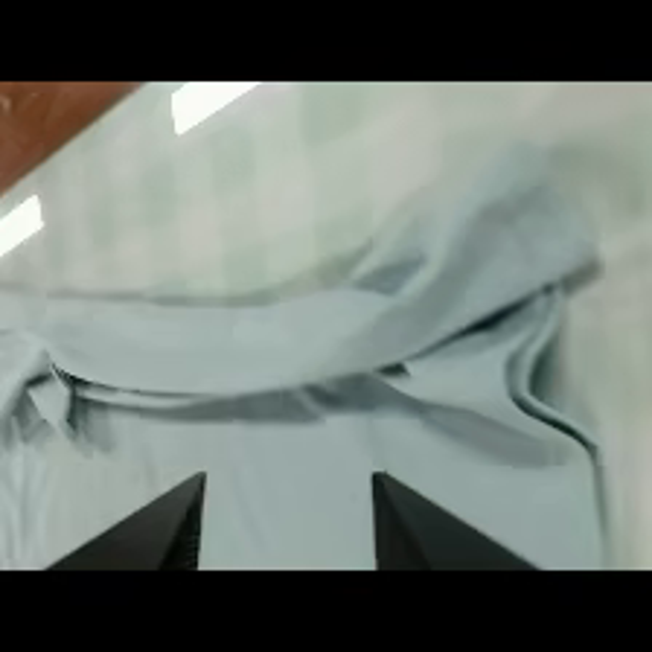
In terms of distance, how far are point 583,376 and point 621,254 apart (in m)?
0.05

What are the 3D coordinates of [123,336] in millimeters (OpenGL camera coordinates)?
(-120, 20, -503)

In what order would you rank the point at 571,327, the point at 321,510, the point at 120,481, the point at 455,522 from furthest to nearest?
the point at 120,481, the point at 321,510, the point at 571,327, the point at 455,522

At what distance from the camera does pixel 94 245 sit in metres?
0.53

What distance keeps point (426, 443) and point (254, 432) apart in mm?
127

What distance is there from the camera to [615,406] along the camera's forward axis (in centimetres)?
25.6

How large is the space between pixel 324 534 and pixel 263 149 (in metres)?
0.22

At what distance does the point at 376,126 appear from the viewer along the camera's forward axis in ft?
1.05

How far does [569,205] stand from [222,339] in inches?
8.87

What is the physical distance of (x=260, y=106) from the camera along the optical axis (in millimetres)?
376

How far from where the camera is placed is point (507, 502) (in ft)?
0.96

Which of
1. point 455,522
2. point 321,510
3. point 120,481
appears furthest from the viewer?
point 120,481

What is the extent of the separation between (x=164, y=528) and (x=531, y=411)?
18.7 cm

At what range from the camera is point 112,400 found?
0.53 meters

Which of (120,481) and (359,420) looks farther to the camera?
(120,481)

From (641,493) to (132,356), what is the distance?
0.35m

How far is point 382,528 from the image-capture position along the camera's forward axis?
0.18 m

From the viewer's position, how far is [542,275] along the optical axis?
0.27 m

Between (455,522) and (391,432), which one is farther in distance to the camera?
(391,432)

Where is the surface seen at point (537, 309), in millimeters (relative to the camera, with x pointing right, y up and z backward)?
(104, 21, -272)

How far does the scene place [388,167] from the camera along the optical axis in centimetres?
31.8

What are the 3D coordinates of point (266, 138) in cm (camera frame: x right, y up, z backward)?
(-0.9, 12.6, -37.4)

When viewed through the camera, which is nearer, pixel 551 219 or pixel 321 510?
pixel 551 219
